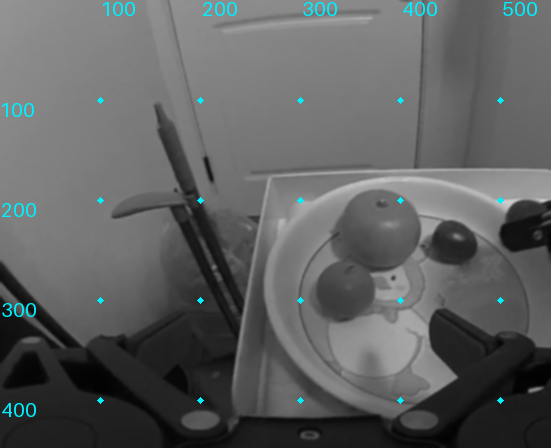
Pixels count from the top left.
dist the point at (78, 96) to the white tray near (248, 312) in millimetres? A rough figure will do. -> Just about 728mm.
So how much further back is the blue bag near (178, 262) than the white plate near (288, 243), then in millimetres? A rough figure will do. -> Roughly 624mm.
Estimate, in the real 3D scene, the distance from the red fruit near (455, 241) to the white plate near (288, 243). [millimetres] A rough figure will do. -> Around 120mm, point to point.
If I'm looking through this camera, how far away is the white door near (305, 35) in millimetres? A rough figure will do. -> 1014mm, roughly.
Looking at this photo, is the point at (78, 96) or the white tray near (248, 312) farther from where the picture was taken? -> Farther: the point at (78, 96)
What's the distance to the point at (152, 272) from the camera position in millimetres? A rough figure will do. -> Maybe 1044mm.
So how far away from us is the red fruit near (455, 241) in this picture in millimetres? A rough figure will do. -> About 245mm.
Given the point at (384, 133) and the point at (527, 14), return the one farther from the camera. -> Looks like the point at (384, 133).
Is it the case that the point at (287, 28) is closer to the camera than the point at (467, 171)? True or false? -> False.
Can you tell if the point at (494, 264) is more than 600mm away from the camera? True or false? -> False.
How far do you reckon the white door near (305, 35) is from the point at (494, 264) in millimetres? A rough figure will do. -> I'd say 978mm.
